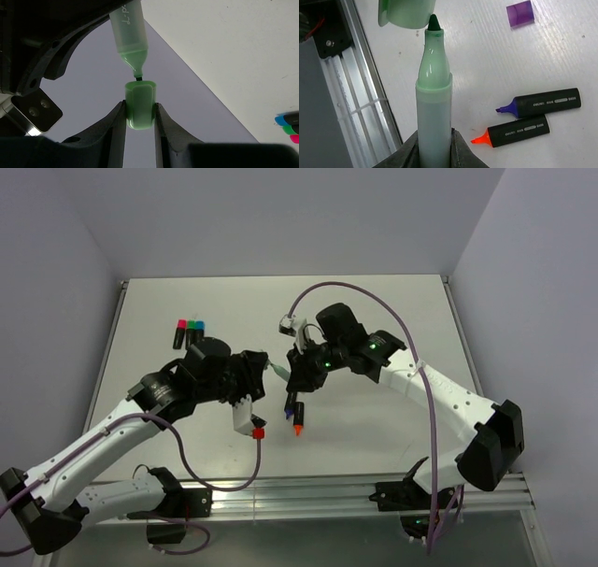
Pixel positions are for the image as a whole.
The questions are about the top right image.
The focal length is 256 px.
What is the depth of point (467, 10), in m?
0.35
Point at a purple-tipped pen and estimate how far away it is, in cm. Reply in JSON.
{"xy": [542, 103], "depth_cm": 30.6}
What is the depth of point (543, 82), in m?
0.32
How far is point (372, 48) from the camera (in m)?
0.41
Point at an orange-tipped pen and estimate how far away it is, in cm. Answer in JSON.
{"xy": [515, 132], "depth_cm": 31.7}
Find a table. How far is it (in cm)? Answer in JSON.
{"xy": [597, 28], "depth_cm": 29.7}
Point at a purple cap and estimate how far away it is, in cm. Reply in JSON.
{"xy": [519, 13], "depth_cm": 31.7}
